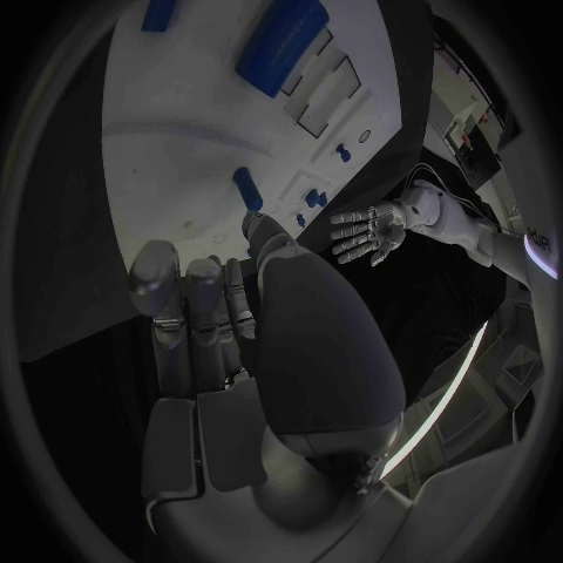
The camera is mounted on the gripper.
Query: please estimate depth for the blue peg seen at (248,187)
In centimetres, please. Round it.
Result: 13 cm
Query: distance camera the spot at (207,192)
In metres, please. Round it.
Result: 0.14 m
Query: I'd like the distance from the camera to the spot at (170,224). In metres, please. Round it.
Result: 0.14 m
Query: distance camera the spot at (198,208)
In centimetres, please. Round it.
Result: 15 cm
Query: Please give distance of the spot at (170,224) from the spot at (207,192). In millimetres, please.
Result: 47 mm
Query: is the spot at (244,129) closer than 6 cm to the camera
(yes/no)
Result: no
